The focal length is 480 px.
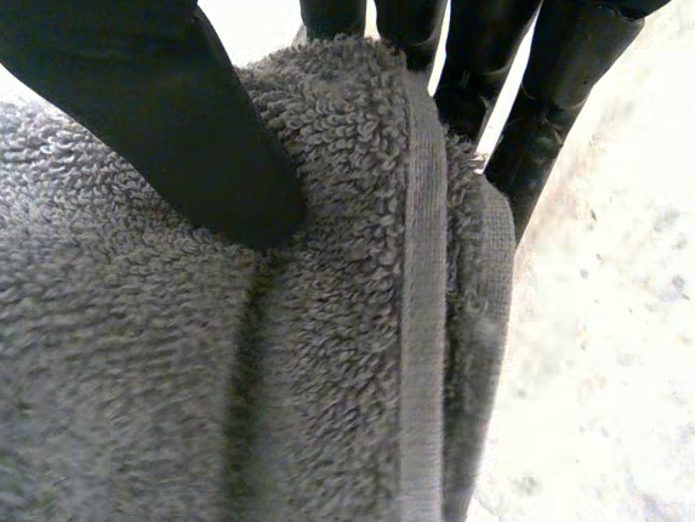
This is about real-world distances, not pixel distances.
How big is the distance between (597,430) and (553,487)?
0.323 feet

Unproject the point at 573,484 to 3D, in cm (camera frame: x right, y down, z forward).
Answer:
(29.7, 29.5, 62.9)

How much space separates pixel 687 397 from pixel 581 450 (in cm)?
14.2

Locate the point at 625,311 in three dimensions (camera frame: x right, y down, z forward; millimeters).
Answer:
(356, 65, 615)

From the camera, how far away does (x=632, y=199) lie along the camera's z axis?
621mm

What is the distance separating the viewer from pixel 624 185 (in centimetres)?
62.8

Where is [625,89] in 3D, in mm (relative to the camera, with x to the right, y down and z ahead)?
(370, -228, 636)

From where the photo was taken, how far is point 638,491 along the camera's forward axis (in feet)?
1.942

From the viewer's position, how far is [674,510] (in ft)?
1.879

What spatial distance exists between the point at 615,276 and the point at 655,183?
12.6 centimetres

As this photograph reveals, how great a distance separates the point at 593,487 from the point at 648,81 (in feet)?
1.740

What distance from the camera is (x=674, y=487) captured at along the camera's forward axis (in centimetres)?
57.4

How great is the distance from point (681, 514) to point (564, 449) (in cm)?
13.5

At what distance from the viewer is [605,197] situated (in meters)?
0.637

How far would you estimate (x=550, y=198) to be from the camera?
67.4 cm

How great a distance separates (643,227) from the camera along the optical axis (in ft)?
2.008

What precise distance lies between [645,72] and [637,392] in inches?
16.27

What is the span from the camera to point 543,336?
663 millimetres
